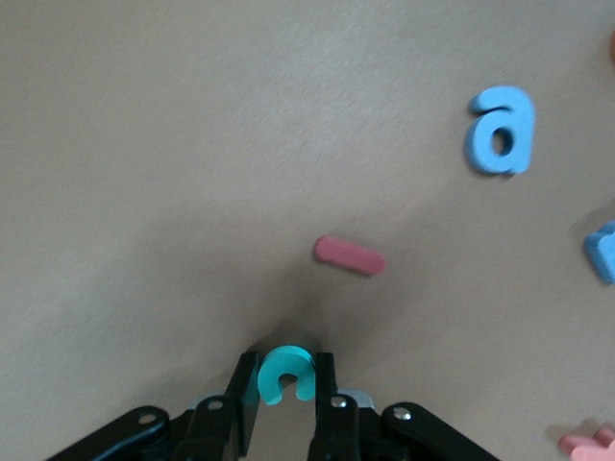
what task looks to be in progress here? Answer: Picking up foam letters
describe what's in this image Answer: A black gripper holds a teal curved piece above a plain greyish surface, with a blue letter a, a short pink bar and parts of other blue and pink pieces around it.
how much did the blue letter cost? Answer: Can't tell the blue letter's price from a photo.
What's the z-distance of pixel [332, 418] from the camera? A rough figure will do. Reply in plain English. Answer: Roughly 109 mm from the viewpoint.
